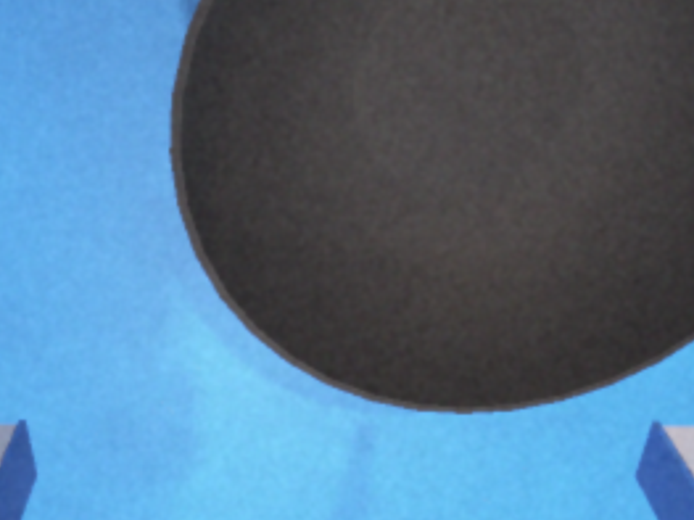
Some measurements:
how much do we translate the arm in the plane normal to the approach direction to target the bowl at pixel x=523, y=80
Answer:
right 7.4 cm / up 1.2 cm
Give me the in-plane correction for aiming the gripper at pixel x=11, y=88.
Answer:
left 10.2 cm / up 0.9 cm
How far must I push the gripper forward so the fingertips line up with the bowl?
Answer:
16.5 cm
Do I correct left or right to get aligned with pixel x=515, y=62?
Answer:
right
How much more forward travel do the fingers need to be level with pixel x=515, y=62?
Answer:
16.5 cm
